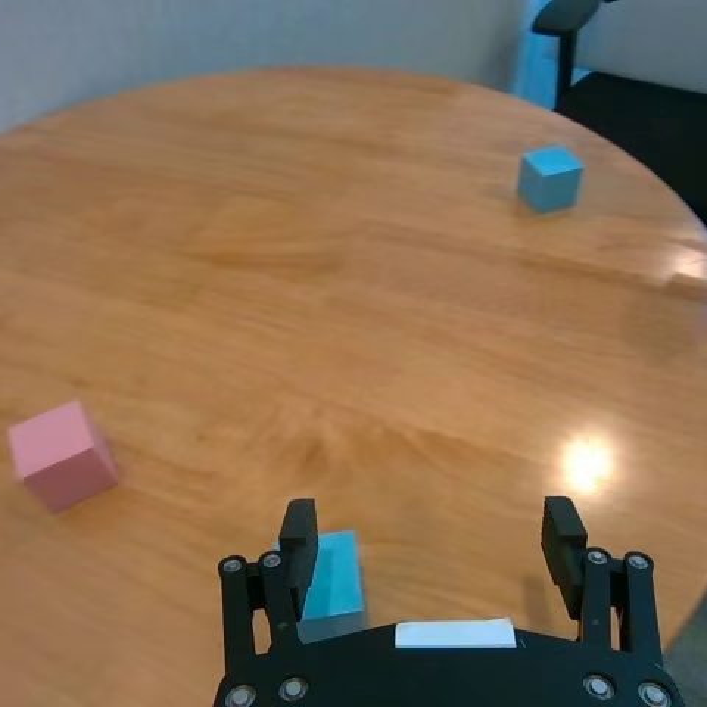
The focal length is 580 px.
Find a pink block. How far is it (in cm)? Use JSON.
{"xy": [62, 455], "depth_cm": 23.7}
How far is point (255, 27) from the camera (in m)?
0.66
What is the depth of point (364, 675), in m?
0.10
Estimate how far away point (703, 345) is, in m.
0.31
